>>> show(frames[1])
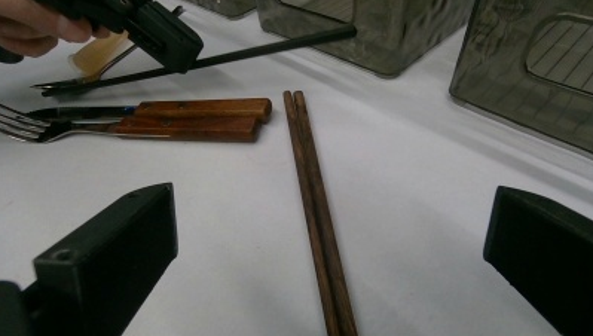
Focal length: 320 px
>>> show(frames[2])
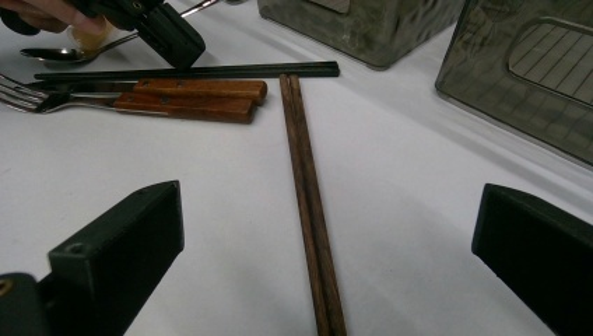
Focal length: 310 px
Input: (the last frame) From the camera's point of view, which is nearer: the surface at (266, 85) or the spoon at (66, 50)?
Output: surface at (266, 85)
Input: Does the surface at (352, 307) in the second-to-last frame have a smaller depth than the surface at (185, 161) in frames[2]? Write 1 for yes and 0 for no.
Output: 1
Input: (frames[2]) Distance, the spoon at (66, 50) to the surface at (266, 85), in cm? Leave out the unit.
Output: 18.5
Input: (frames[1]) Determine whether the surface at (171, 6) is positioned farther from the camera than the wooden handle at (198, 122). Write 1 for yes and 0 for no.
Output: 1
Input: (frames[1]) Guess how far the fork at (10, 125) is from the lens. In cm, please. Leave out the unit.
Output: 23.5
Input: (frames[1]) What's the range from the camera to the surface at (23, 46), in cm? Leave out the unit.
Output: 21.4
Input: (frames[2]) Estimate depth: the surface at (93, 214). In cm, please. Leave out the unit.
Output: 16.1
